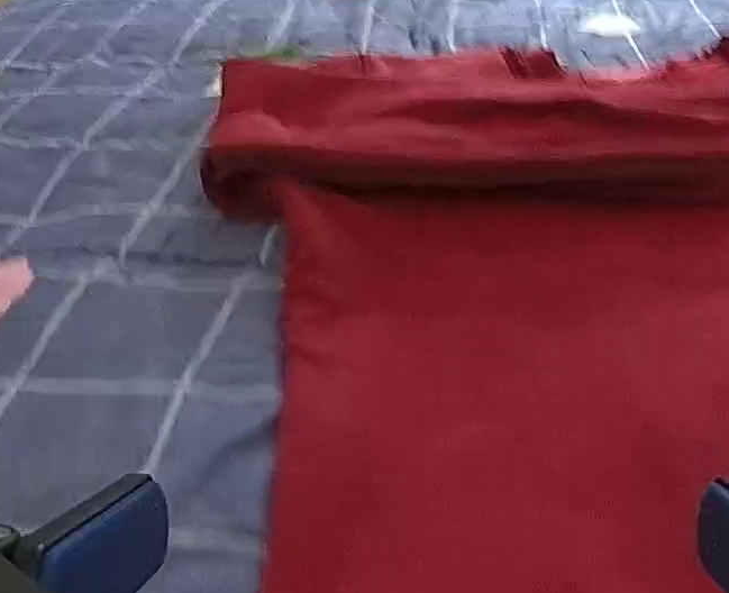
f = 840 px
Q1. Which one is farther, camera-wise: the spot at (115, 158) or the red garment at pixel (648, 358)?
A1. the spot at (115, 158)

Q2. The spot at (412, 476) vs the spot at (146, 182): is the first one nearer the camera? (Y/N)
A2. Y

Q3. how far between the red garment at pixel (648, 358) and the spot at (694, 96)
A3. ~8.4 in

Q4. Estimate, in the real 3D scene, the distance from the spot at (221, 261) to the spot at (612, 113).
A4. ~8.1 in

